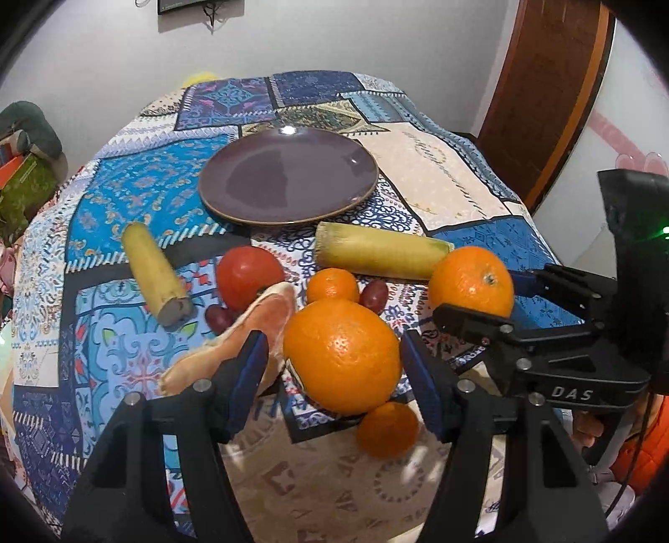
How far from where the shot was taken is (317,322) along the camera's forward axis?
0.386ft

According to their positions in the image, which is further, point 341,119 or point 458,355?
point 341,119

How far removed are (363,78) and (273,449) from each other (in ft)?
2.358

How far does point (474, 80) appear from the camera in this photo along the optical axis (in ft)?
4.578

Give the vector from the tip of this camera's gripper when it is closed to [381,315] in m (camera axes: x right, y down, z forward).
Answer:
(0.034, -0.001, 0.053)

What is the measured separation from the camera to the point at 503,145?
155.2cm

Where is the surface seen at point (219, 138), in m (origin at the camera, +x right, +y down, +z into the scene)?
(-0.193, -0.219, 0.356)

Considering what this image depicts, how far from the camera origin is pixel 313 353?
0.110 m

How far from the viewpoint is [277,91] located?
48.0 centimetres

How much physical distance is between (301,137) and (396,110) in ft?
0.988

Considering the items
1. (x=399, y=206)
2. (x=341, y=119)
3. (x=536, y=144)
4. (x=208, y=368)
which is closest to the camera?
(x=208, y=368)

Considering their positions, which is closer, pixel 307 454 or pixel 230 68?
pixel 307 454

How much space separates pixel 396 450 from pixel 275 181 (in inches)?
10.41

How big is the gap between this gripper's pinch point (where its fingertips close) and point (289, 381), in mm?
48

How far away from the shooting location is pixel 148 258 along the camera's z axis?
164mm

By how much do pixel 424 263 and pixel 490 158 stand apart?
2.165m

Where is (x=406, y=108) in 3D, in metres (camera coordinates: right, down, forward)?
(0.165, -0.375, 0.498)

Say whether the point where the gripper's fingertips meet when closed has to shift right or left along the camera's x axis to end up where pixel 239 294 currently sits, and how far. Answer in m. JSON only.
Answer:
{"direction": "left", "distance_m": 0.060}

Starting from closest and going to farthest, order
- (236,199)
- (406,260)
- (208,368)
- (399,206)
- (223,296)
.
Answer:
(208,368)
(223,296)
(406,260)
(236,199)
(399,206)

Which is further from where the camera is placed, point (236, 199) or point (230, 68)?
point (230, 68)

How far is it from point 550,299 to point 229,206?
28.5 cm

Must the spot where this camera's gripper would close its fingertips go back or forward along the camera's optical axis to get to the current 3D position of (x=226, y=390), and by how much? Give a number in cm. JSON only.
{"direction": "back", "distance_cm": 5.9}

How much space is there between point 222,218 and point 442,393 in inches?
8.99

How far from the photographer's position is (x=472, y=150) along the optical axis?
39.5 centimetres

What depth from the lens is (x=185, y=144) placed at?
1.094 ft

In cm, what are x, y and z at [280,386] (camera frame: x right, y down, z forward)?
(-3.4, 7.3, 14.5)

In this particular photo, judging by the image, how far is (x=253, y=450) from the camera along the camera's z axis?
113mm
